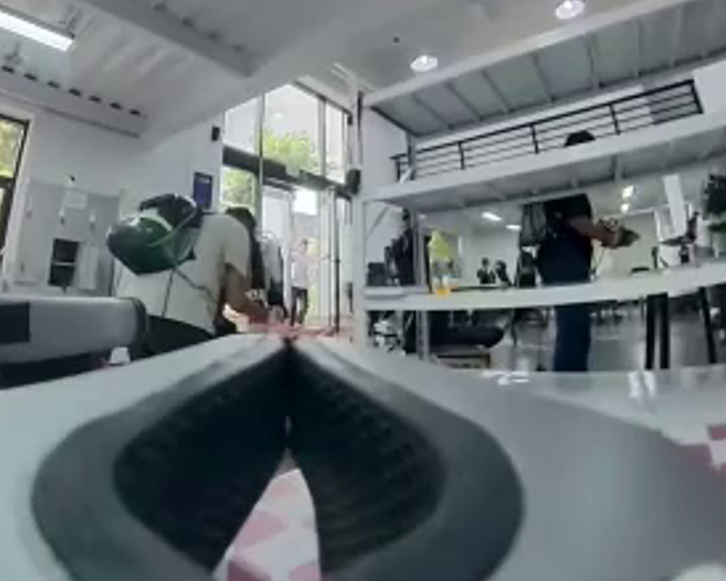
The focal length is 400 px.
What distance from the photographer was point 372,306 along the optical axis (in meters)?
1.704

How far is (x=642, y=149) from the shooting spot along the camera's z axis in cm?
116.1

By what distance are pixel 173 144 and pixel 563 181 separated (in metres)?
4.595

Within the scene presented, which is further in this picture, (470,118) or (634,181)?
(470,118)

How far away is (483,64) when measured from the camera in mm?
1388

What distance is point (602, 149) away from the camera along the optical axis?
3.898 feet

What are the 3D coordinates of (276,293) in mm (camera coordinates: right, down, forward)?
(-1271, 69, 6041)

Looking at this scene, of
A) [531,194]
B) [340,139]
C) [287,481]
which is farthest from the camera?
[340,139]

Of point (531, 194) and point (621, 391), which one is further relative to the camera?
point (531, 194)

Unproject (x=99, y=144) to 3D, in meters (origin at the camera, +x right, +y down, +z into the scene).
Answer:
(-3.011, -1.487, 3.721)

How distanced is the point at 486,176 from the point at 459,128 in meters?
0.824

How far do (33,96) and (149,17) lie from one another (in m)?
2.065

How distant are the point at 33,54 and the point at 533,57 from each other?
4104 millimetres

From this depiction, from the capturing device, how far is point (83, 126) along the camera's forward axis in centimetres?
352.6

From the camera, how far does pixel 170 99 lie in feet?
11.936

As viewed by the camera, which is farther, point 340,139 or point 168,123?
point 340,139

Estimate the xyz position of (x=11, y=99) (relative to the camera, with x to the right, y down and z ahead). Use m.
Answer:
(-3.704, -1.722, 2.872)

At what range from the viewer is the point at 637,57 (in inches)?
54.69

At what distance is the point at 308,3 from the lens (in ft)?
7.560

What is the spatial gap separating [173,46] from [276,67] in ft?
2.829

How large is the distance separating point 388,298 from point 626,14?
4.548ft

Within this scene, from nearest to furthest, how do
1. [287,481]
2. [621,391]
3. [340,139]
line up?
[287,481] → [621,391] → [340,139]

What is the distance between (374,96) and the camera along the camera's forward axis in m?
1.693
